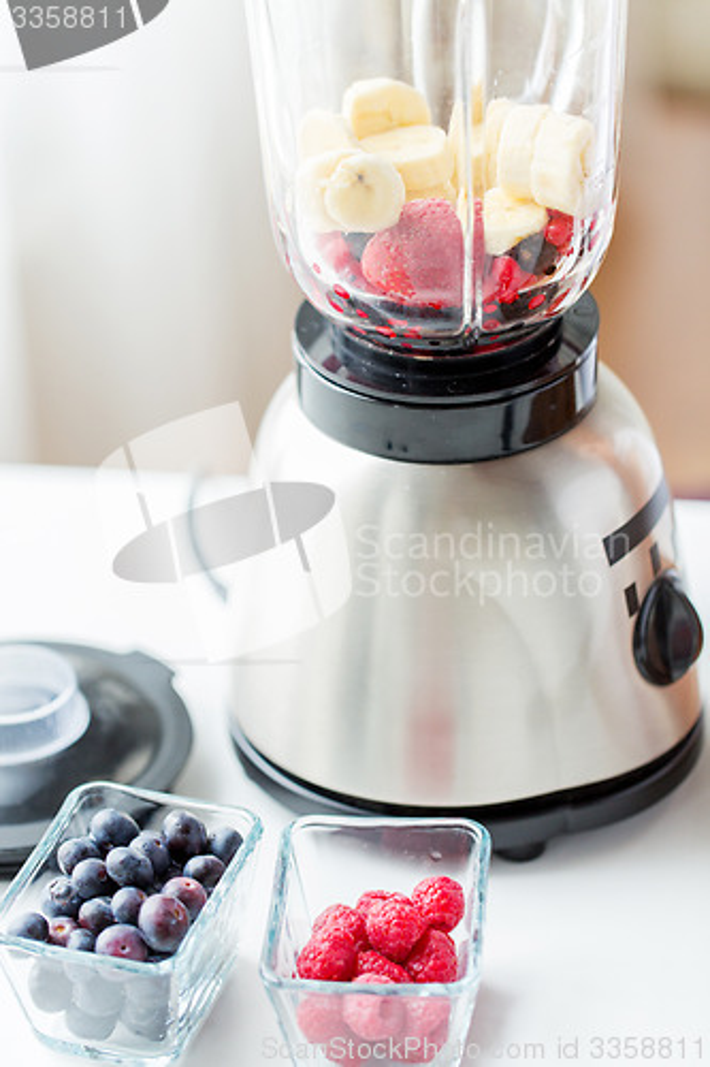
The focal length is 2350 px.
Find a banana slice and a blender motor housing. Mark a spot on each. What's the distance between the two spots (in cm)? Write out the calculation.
Banana slice: at (561, 163), depth ≈ 88.2 cm
Blender motor housing: at (476, 592), depth ≈ 90.4 cm
Offset across the image ≈ 16.4 cm
Depth offset = 90.4 - 88.2 = 2.2 cm
Straight-line distance = √(offset across the image² + depth offset²) = √(16.4² + 2.2²) = 16.5 cm
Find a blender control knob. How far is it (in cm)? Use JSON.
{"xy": [666, 632], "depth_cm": 94.0}
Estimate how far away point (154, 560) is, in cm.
104.2
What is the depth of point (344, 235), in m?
0.897
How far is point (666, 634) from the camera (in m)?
0.940
